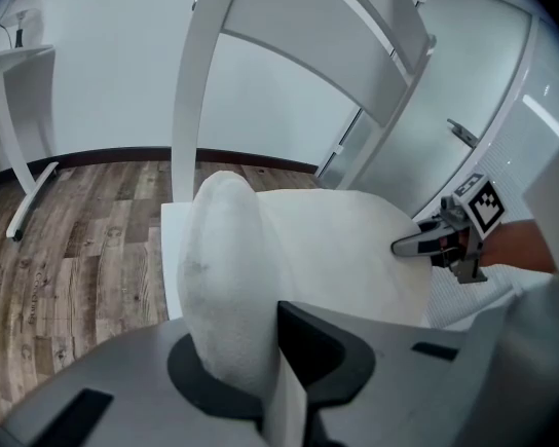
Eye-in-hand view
Operator: Give the depth of point (151, 184) relative to the camera.
Robot: Around 71 centimetres.
Operator: Of the two, point (408, 203) and point (157, 319), which is closest to the camera?
Robot: Point (157, 319).
Operator: Where along the depth axis is point (171, 164), counting from the camera?
Robot: Around 87 centimetres.
Operator: Can you tell how far point (218, 144) is from the camera?
Robot: Around 100 centimetres.
Operator: Tell me the distance from the viewpoint to point (155, 140).
Robot: Around 76 centimetres.
Operator: What depth does the camera see point (214, 169) at?
Robot: Around 102 centimetres.
